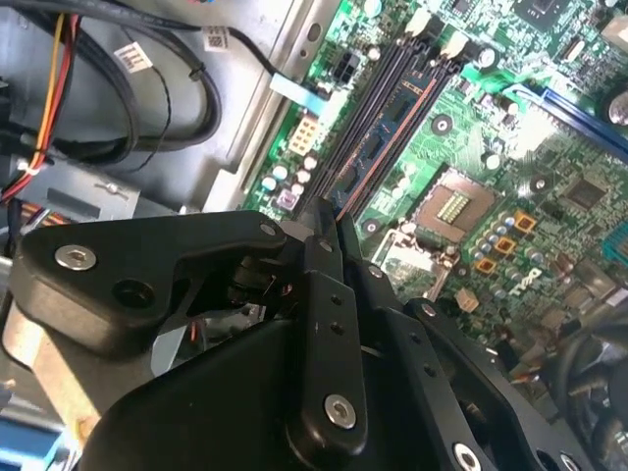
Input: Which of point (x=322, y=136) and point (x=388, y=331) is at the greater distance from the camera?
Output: It's point (x=322, y=136).
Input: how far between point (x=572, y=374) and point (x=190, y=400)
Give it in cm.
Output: I'd say 24.7 centimetres.
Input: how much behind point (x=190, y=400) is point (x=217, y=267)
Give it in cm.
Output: I'd say 3.6 centimetres.
